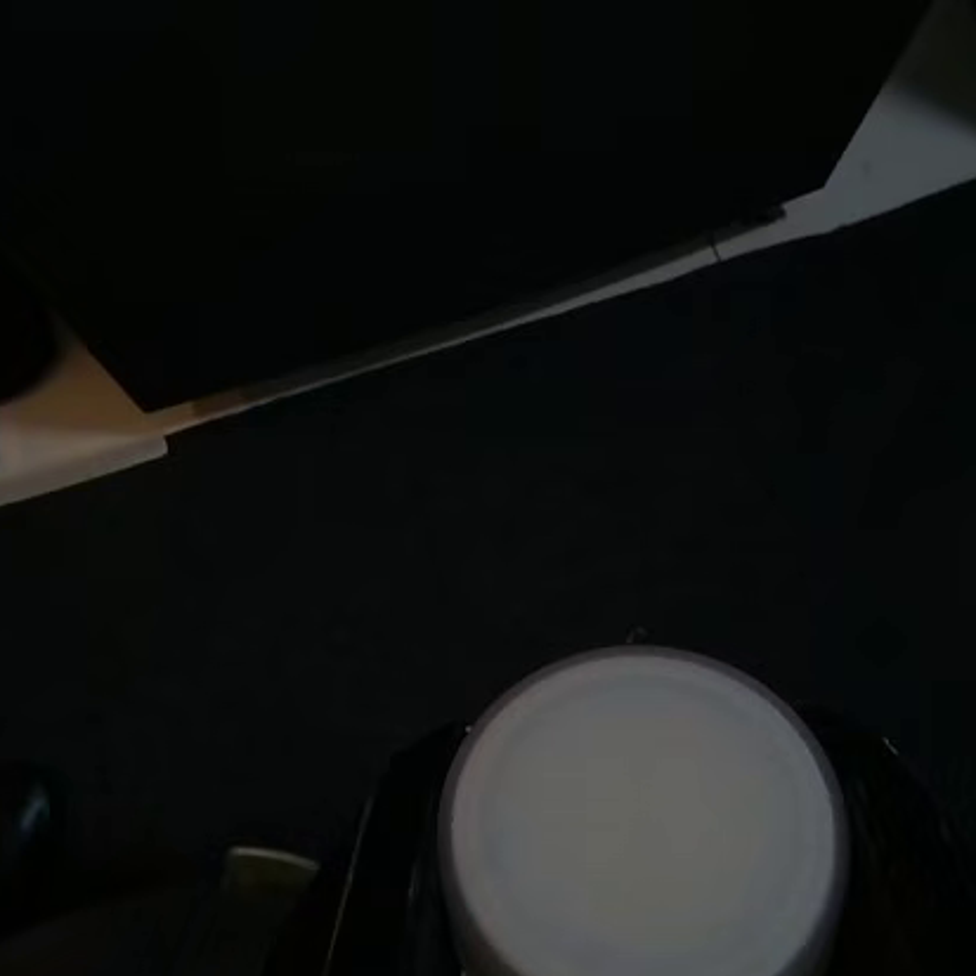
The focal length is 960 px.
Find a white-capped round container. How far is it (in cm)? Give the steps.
Position in the image: (643, 825)
Edges: (443, 873), (844, 873)
Span in pixels = 844 - 443 = 401 px
Real span ~ 3.2 cm
Distance = focal length * real span / span in pixels = 960 * 3.2 / 401 = 7.7 cm
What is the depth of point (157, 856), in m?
0.620
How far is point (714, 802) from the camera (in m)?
0.078
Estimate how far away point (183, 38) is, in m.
0.368
